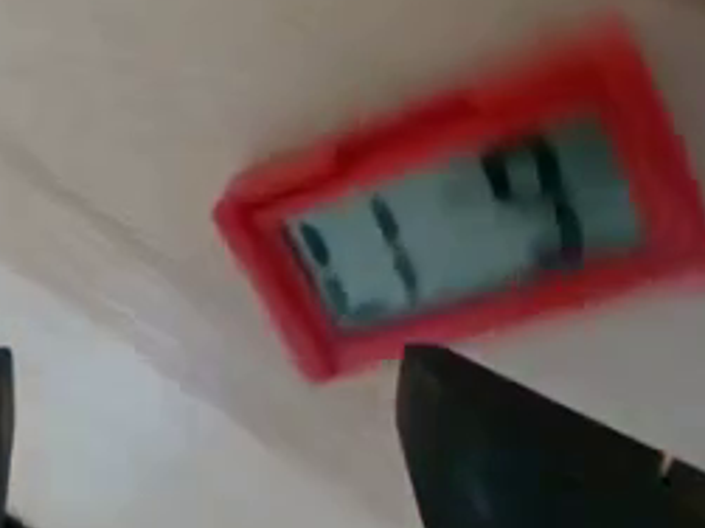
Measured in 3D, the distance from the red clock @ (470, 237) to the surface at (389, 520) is 7.4 centimetres.
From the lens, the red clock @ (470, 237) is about 13.5 centimetres away.
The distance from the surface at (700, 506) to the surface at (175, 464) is 13.1 centimetres.
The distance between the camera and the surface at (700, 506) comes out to 7.5 centimetres.
